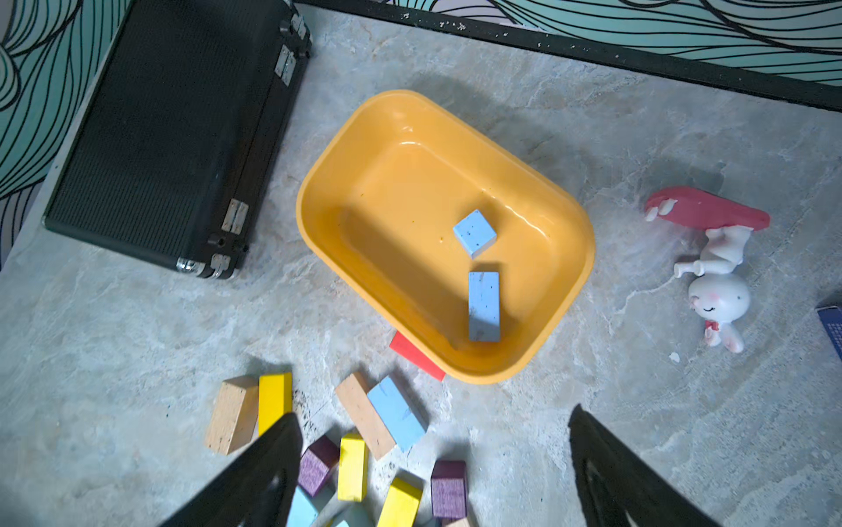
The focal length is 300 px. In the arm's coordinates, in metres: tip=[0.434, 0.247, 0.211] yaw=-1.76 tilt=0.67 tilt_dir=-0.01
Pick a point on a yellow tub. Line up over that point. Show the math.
Yellow tub: at (408, 169)
Where the gripper would land: (454, 368)
Offset right in the image ≈ -0.053 m
Offset up in the image ≈ 0.186 m
Image right, in the arm's axes = (cos(yaw), sin(yaw)) = (cos(-1.76), sin(-1.76)) = (-0.188, -0.982)
Image up, in the arm's axes = (-sin(yaw), cos(yaw)) = (0.982, -0.188)
Move = offset right * image right + offset up * image up = -0.053 * (-0.188, -0.982) + 0.186 * (0.982, -0.188) = (0.193, 0.017) m
New position = tip + move = (0.434, 0.247) + (0.193, 0.017) = (0.627, 0.264) m
Length of the move = sqrt(0.193^2 + 0.017^2) = 0.194 m
Lined up already (within 0.02 m)? 0.194 >= 0.02, so no
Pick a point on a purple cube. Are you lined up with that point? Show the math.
Purple cube: at (320, 458)
Where the gripper would land: (454, 368)
Offset right in the image ≈ -0.127 m
Offset up in the image ≈ -0.082 m
Image right, in the arm's axes = (cos(yaw), sin(yaw)) = (cos(-1.76), sin(-1.76)) = (-0.188, -0.982)
Image up, in the arm's axes = (-sin(yaw), cos(yaw)) = (0.982, -0.188)
Move = offset right * image right + offset up * image up = -0.127 * (-0.188, -0.982) + (-0.082) * (0.982, -0.188) = (-0.057, 0.140) m
New position = tip + move = (0.434, 0.247) + (-0.057, 0.140) = (0.377, 0.387) m
Length of the move = sqrt((-0.057)^2 + 0.140^2) = 0.151 m
Lined up (within 0.02 m)? 0.151 >= 0.02, so no
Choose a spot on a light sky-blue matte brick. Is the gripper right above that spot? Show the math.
Light sky-blue matte brick: at (399, 416)
Where the gripper would land: (454, 368)
Offset right in the image ≈ -0.056 m
Offset up in the image ≈ -0.048 m
Image right, in the arm's axes = (cos(yaw), sin(yaw)) = (cos(-1.76), sin(-1.76)) = (-0.188, -0.982)
Image up, in the arm's axes = (-sin(yaw), cos(yaw)) = (0.982, -0.188)
Move = offset right * image right + offset up * image up = -0.056 * (-0.188, -0.982) + (-0.048) * (0.982, -0.188) = (-0.037, 0.064) m
New position = tip + move = (0.434, 0.247) + (-0.037, 0.064) = (0.397, 0.311) m
Length of the move = sqrt((-0.037)^2 + 0.064^2) = 0.074 m
Lined up (within 0.02 m)? 0.074 >= 0.02, so no
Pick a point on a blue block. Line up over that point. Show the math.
Blue block: at (475, 233)
Where the gripper would land: (454, 368)
Offset right in the image ≈ 0.018 m
Offset up in the image ≈ 0.108 m
Image right, in the arm's axes = (cos(yaw), sin(yaw)) = (cos(-1.76), sin(-1.76)) = (-0.188, -0.982)
Image up, in the arm's axes = (-sin(yaw), cos(yaw)) = (0.982, -0.188)
Move = offset right * image right + offset up * image up = 0.018 * (-0.188, -0.982) + 0.108 * (0.982, -0.188) = (0.103, -0.038) m
New position = tip + move = (0.434, 0.247) + (0.103, -0.038) = (0.537, 0.209) m
Length of the move = sqrt(0.103^2 + (-0.038)^2) = 0.110 m
Lined up already (within 0.02 m)? 0.110 >= 0.02, so no
